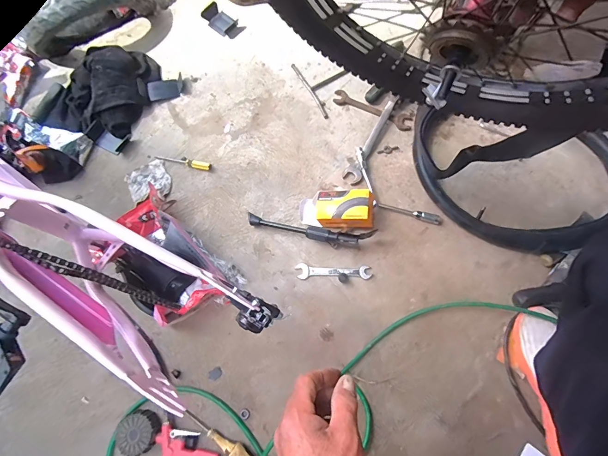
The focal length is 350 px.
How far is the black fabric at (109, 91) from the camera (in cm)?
89.2
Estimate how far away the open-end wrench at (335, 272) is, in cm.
71.1
